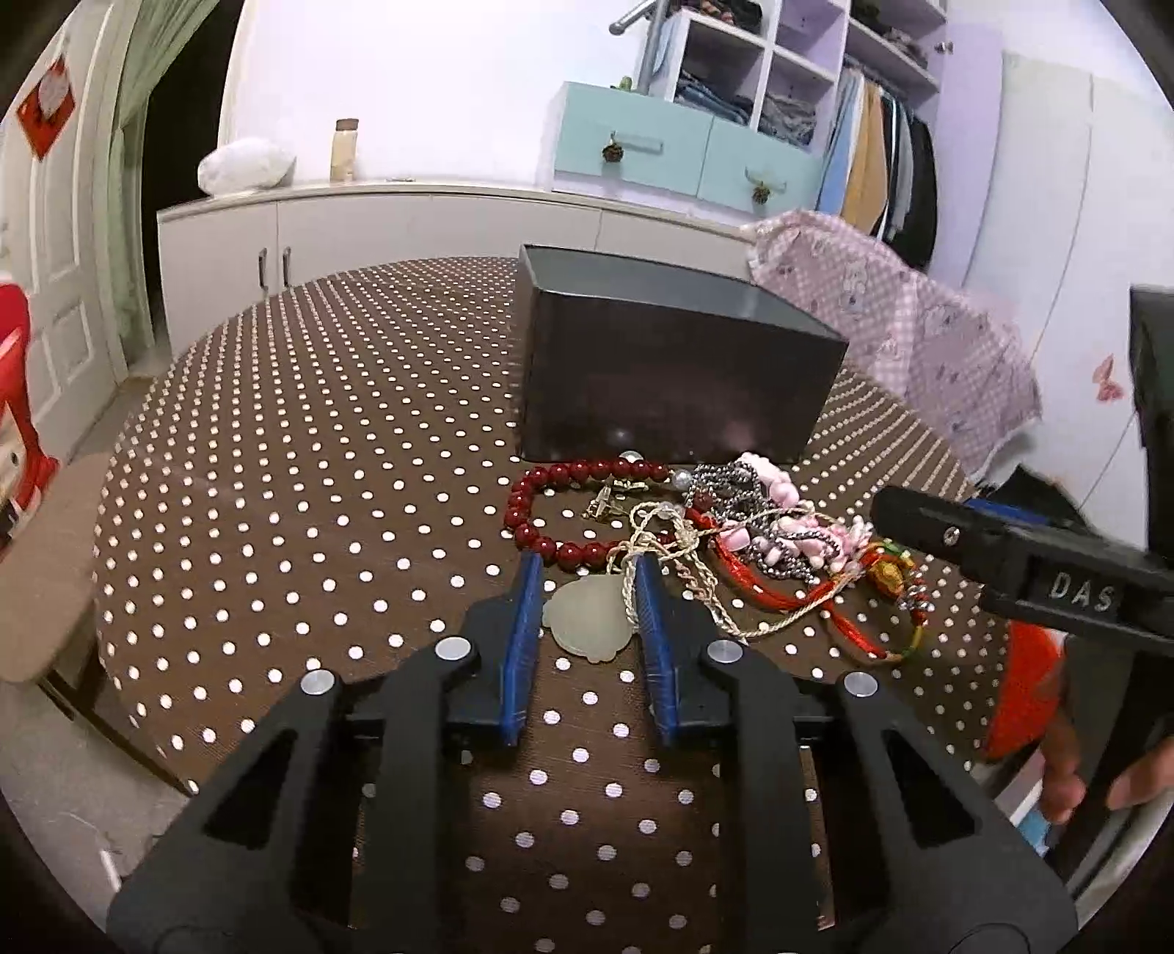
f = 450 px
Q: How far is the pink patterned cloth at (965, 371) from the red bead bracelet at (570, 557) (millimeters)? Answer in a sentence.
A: I get 1071 millimeters.
